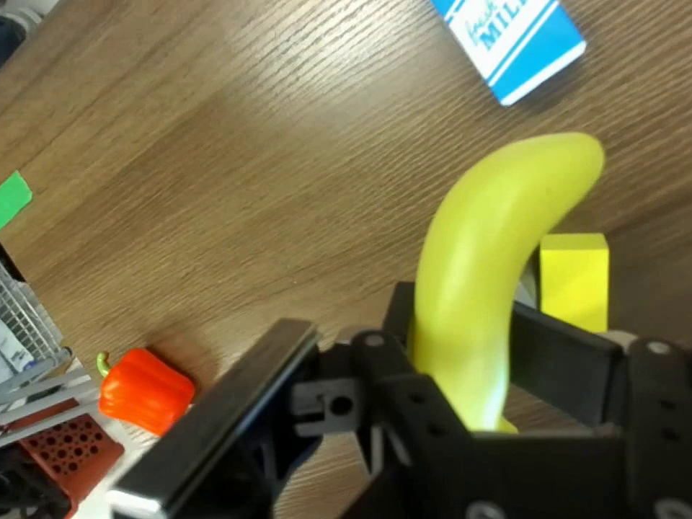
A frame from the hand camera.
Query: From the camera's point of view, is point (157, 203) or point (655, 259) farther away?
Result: point (157, 203)
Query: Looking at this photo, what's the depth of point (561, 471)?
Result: 8.7 centimeters
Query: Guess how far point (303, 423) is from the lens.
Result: 11.4 centimeters
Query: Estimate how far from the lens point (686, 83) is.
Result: 24.0 centimeters
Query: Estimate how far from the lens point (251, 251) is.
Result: 35.3 centimeters
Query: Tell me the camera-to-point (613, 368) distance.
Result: 11.8 centimeters
